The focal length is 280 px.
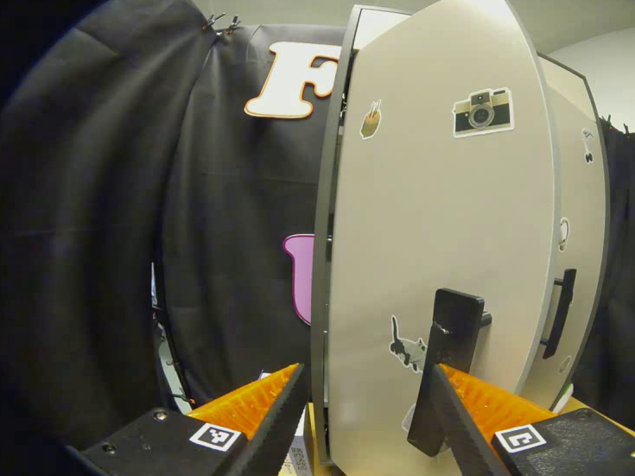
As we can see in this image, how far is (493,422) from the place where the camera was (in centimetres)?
6.6

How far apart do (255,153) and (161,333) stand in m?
0.626

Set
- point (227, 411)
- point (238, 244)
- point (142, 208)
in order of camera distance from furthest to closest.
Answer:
point (238, 244) → point (142, 208) → point (227, 411)

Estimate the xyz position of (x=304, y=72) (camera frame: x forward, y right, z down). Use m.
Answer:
(0.645, -0.063, -0.523)

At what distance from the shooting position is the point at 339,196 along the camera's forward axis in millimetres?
320

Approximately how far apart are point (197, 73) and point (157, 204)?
1.460 ft

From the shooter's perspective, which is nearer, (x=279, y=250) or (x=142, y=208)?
(x=142, y=208)

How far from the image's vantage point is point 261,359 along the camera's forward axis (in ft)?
2.383

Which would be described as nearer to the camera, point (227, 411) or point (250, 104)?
point (227, 411)

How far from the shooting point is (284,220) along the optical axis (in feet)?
2.303

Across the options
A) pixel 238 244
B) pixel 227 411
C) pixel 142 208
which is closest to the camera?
pixel 227 411

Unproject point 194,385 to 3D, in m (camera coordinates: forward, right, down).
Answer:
(0.701, -0.420, 0.513)

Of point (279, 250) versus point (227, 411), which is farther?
point (279, 250)

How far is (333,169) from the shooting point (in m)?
0.323

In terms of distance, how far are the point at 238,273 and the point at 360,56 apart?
61.8cm

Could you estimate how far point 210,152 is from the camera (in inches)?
26.44

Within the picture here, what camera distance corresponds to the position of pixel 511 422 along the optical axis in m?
0.062

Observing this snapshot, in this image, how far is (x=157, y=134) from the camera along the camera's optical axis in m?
0.557

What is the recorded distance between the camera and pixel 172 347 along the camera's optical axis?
68.2 cm

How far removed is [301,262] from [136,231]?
1.420 feet

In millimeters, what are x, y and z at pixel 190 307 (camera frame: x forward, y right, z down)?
(689, -360, 207)

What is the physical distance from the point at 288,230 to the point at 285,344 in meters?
0.360

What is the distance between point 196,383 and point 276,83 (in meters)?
1.017
